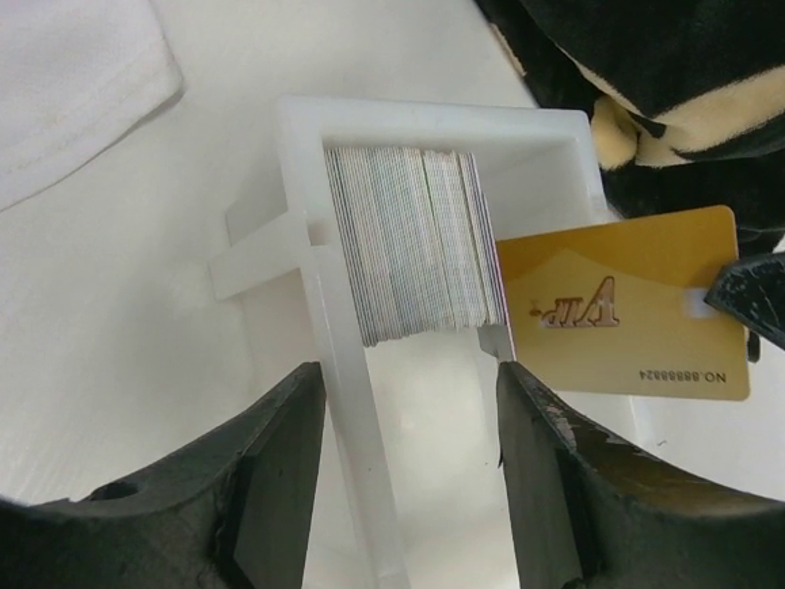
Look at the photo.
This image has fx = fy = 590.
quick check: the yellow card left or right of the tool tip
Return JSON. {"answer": "right"}
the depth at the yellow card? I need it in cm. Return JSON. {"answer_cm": 17.8}
